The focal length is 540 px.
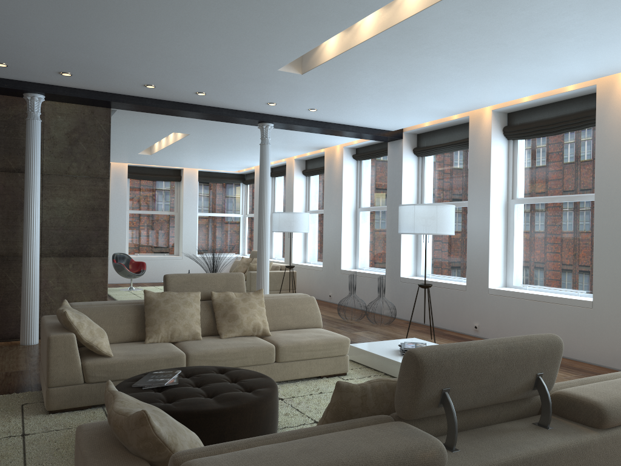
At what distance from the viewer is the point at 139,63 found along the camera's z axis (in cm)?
533

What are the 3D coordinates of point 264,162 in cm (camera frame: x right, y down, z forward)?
(-65, -100, 763)

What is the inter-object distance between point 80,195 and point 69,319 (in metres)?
3.24

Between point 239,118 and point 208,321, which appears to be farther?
point 239,118

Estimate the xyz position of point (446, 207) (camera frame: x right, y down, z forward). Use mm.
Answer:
(1633, -311, 6481)

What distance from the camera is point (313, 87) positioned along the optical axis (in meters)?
6.09

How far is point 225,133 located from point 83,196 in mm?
2960

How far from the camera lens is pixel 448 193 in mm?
8235

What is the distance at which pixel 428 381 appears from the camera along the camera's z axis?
73.9 inches

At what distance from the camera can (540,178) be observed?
6797mm

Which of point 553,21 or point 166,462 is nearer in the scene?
point 166,462

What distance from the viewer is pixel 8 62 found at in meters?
5.37

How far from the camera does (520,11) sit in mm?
3941

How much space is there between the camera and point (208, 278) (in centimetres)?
513

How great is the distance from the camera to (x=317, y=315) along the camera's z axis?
5497 mm

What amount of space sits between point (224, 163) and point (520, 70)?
28.6 ft

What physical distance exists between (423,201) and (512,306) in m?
2.57

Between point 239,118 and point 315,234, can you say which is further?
point 315,234

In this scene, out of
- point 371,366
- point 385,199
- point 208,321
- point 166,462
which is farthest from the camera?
point 385,199

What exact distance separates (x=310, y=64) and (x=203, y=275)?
2.36 meters

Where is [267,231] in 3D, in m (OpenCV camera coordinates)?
(-0.61, -0.02, 7.64)

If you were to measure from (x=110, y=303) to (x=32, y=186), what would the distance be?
92.2 inches

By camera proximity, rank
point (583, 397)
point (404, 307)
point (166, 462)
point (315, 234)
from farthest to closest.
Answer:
point (315, 234) > point (404, 307) > point (583, 397) > point (166, 462)
